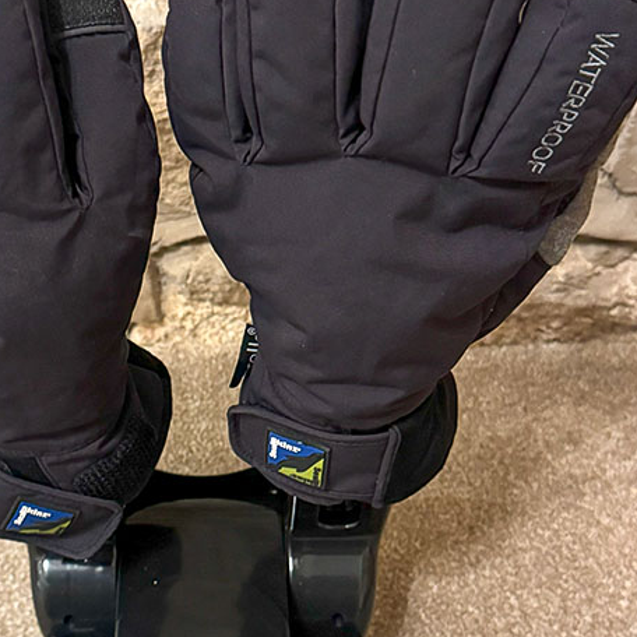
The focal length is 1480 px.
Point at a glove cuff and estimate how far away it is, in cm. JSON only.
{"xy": [348, 451], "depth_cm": 61.2}
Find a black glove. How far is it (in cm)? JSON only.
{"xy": [400, 119], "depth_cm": 51.4}
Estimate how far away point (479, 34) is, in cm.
49.8
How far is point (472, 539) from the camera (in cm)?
82.9
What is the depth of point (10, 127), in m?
0.511
